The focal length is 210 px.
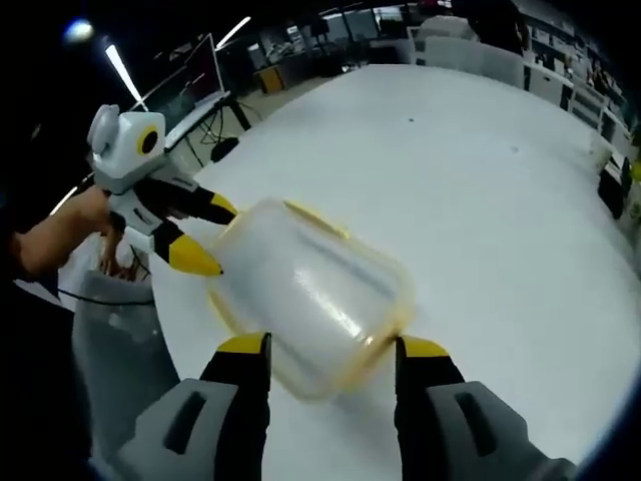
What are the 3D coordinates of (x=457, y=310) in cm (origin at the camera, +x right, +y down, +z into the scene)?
(11.5, 6.0, 15.9)

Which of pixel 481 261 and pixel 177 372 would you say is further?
pixel 177 372

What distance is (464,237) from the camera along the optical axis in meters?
0.19

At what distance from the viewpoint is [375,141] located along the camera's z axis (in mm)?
328

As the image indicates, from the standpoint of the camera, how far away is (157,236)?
13.2 centimetres

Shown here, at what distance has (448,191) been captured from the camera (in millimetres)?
230

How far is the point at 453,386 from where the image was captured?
0.05 m

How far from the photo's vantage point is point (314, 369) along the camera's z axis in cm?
16.5

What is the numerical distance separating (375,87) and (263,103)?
3.81 meters

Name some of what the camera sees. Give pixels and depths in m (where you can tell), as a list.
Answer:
- grey chair (120, 341)
- container (305, 291): 0.210 m

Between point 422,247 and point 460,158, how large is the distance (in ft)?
0.56

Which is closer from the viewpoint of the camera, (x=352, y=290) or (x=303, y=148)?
(x=352, y=290)

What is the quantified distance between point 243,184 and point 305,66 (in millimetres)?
4981

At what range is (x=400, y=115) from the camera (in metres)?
0.36

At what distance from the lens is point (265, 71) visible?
334.6 centimetres

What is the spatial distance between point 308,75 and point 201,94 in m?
4.54

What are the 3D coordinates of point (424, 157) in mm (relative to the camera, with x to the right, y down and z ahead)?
(141, -127, 274)

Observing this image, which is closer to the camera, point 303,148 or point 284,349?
point 284,349
